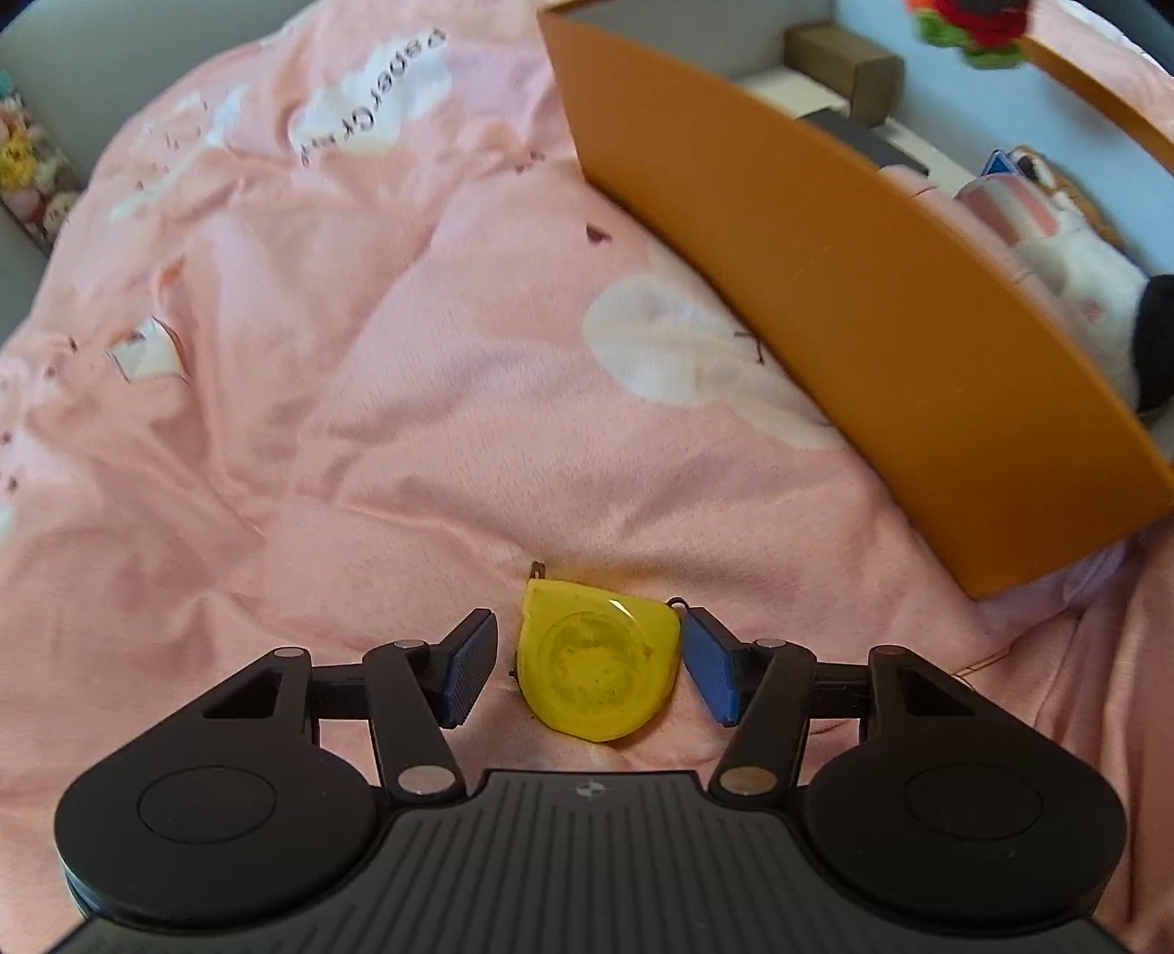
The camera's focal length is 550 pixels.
Q1. Poking the pink bed cover located at (330,411) so it moves toward the image's vertical centre line: left or right side?
(A) right
(B) left
A1. B

Q2. Does a leftward nudge carry the box located at (843,293) away from the centre or toward the centre of the image?
(A) away from the centre
(B) toward the centre
A2. B

